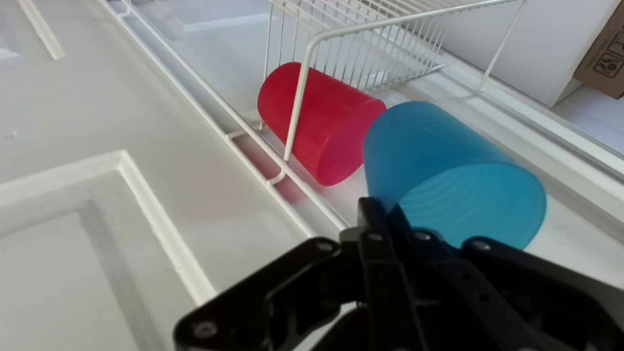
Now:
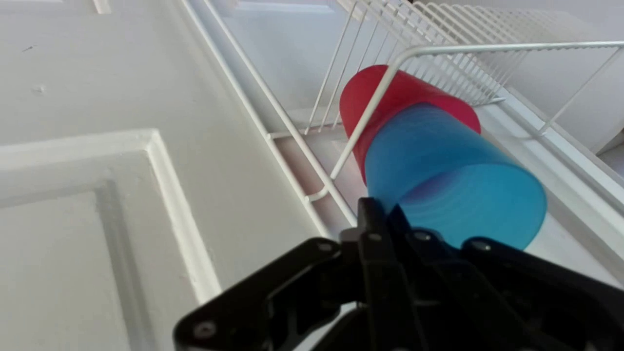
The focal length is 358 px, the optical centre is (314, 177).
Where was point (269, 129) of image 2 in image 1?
[226, 131]
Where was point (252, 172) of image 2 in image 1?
[216, 170]
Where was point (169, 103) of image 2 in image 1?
[132, 125]
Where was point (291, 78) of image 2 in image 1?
[241, 83]
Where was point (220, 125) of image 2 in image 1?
[181, 135]
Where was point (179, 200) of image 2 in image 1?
[154, 205]
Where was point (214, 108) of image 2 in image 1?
[174, 123]
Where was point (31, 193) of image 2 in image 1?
[21, 223]
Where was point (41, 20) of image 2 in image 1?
[2, 75]
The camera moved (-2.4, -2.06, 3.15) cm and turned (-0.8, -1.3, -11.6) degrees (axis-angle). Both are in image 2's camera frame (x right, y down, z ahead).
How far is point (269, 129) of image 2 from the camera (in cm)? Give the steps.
Match in image 1: (226, 131)
Lens distortion: small
With the camera's turn undone = (226, 131) rotated by (0.8, 1.3, 11.6) degrees = (246, 110)
Disparity in x = 246 - 269 = -23 px
Pixels from centre = 246 - 314 = -68 px
Depth = (focal length * move right - pixels from centre * move ahead) / disparity = (358 * (-2.4) - (-68) * 3.15) / (-23) = (-859.2 - (-214.2)) / (-23) = -645 / (-23) = 28.0 cm
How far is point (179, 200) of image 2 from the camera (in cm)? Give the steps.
Match in image 1: (154, 205)
Lens distortion: small
With the camera's turn undone = (154, 205) rotated by (0.8, 1.3, 11.6) degrees = (162, 168)
Disparity in y = 168 - 200 = -32 px
Pixels from centre = 168 - 177 = -9 px
Depth = (focal length * move down - pixels from centre * move ahead) / disparity = (358 * (-2.06) - (-9) * 3.15) / (-32) = (-737.48 - (-28.35)) / (-32) = -709.13 / (-32) = 22.2 cm
